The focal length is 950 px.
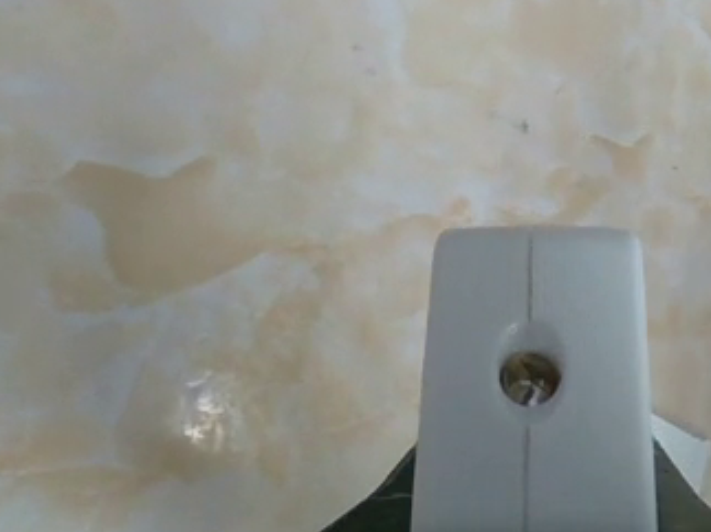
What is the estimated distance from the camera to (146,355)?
0.208 meters

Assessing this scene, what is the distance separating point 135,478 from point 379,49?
4.57 inches

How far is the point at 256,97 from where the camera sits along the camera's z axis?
0.224 m

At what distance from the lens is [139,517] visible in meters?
0.206

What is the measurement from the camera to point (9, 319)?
0.639ft

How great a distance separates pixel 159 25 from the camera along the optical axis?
0.213 metres

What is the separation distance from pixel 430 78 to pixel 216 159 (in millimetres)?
64

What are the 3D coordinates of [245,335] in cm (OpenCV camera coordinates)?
(-2.3, 1.6, 22.0)

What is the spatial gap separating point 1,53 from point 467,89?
0.372 feet

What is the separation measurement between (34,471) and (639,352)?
0.145 m

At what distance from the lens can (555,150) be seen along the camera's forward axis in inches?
10.76

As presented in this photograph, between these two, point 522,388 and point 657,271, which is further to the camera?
point 657,271

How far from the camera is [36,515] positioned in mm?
195

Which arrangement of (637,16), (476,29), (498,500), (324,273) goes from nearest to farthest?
1. (498,500)
2. (324,273)
3. (476,29)
4. (637,16)

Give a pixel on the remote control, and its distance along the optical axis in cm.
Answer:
(533, 346), 8.5 cm

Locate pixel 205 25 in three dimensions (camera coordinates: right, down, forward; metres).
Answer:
(-0.031, -0.052, 0.218)

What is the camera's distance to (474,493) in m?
0.080
